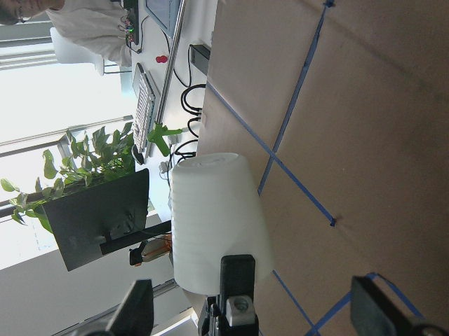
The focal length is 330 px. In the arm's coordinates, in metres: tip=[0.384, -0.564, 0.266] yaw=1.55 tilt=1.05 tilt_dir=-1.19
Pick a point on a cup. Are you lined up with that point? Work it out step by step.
Cup: pixel (214, 218)
Going straight down, the gripper lands: right of the image
Error right in the image ≈ -0.059 m
Error up in the image ≈ 0.001 m
Image right, in the arm's axes = (cos(yaw), sin(yaw)) = (cos(1.55), sin(1.55)) = (0.021, 1.000)
Image up, in the arm's axes = (-sin(yaw), cos(yaw)) = (-1.000, 0.021)
Move = error right × image right + error up × image up = -0.059 × (0.021, 1.000) + 0.001 × (-1.000, 0.021) = (-0.002, -0.059) m
New position = tip + move = (0.384, -0.564) + (-0.002, -0.059) = (0.382, -0.623) m
Length of the move = √((-0.002)² + (-0.059)²) = 0.059 m
Lined up (within 0.02 m)? 0.059 ≥ 0.02, so no
